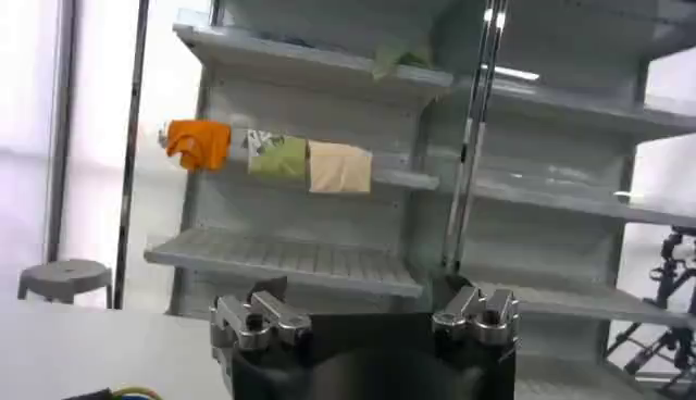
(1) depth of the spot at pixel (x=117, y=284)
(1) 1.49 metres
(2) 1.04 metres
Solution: (2) 1.04 metres
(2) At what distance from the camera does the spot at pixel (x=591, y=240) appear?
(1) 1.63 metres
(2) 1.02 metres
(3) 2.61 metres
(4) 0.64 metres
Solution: (1) 1.63 metres
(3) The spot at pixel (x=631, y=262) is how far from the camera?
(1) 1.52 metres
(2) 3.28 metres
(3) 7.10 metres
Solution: (1) 1.52 metres
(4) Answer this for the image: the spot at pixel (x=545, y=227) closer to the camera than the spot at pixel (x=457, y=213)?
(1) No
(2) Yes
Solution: (1) No
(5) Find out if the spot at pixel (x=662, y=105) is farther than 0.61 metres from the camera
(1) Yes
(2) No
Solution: (1) Yes
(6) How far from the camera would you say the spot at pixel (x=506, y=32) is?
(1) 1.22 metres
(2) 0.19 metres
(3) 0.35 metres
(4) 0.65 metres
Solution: (1) 1.22 metres
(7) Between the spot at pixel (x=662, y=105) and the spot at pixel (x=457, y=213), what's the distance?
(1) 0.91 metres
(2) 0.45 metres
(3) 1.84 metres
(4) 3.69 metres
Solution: (1) 0.91 metres
